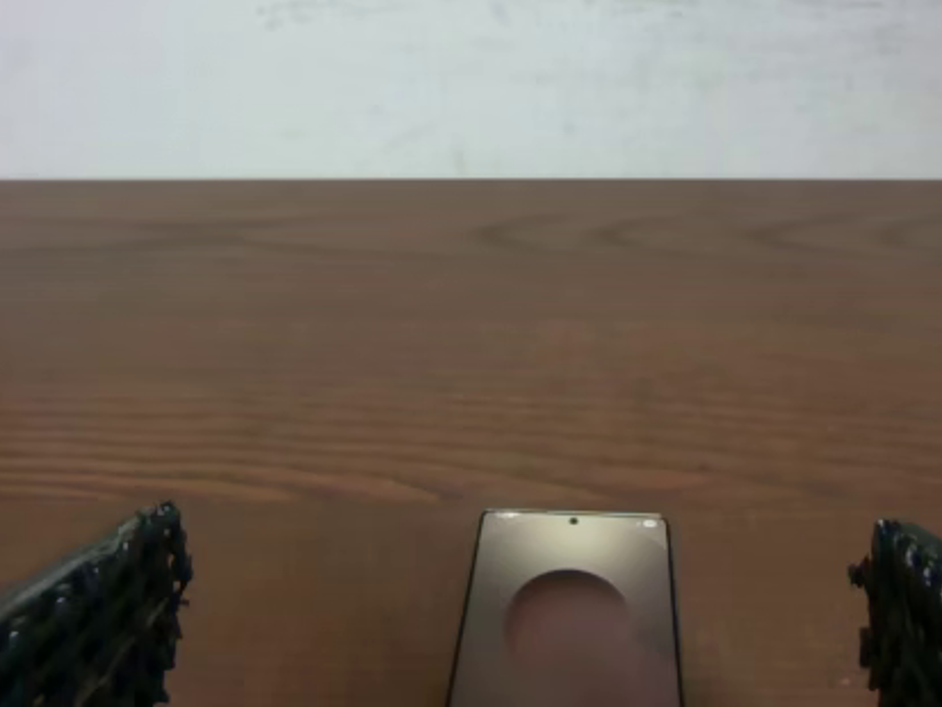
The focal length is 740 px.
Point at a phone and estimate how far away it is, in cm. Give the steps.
Pixel: (569, 623)
Opposite edges: (466, 607), (676, 607)
Size in the image = 676 - 466 = 210 px
True size ~ 7.8 cm
Depth = focal length * true size / size in the image = 740 * 7.8 / 210 = 27.5 cm
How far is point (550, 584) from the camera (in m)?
0.283
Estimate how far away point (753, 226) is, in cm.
53.4
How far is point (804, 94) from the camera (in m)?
0.580
